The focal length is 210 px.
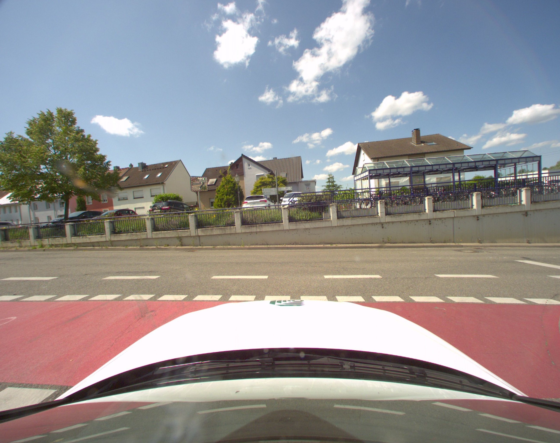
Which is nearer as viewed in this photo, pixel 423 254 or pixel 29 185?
pixel 423 254

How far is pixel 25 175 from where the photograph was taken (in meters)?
12.9

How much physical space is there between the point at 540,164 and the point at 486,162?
139 inches

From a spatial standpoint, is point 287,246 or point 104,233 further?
point 104,233

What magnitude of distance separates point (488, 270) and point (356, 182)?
10813mm

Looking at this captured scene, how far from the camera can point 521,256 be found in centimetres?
842

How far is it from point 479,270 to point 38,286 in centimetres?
1181

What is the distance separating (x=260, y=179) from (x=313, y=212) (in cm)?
1637

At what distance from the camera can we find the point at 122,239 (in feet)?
38.9

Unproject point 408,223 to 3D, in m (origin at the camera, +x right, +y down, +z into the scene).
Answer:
(6.68, 0.19, 11.23)

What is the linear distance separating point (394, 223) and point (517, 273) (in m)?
5.64

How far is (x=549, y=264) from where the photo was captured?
22.5 ft

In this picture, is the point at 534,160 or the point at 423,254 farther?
the point at 534,160

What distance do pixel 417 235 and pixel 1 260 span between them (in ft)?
65.1

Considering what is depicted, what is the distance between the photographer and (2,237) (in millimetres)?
13011

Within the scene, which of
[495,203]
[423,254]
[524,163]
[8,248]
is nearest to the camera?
[423,254]

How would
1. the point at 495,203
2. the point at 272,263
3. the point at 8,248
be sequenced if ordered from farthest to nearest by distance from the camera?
the point at 8,248
the point at 495,203
the point at 272,263

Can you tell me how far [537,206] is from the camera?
36.3 feet

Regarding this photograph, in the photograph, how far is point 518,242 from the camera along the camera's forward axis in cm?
1122

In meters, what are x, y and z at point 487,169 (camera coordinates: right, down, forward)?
(15.98, -3.93, 16.43)

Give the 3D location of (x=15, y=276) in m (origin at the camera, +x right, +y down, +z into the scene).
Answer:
(-8.00, 1.66, 6.23)

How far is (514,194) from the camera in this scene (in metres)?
11.2

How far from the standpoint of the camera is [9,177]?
511 inches
